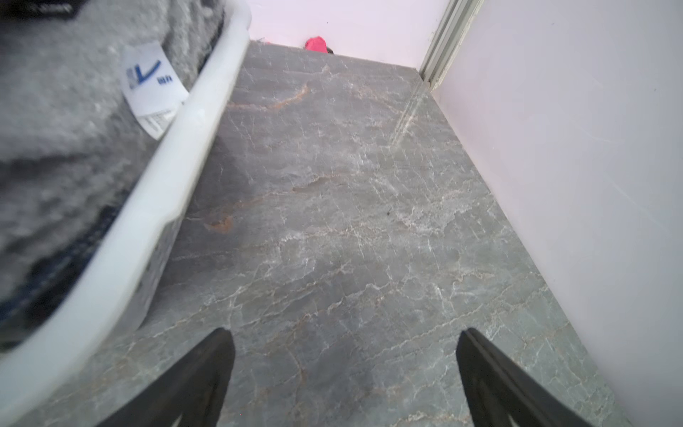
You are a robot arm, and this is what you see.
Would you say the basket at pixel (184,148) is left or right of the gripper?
For the basket at pixel (184,148), it's left.

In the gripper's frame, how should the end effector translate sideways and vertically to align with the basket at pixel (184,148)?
The gripper should go 6.9 centimeters to the left and 6.4 centimeters up.

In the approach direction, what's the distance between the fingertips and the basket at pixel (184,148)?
4.1 centimeters.

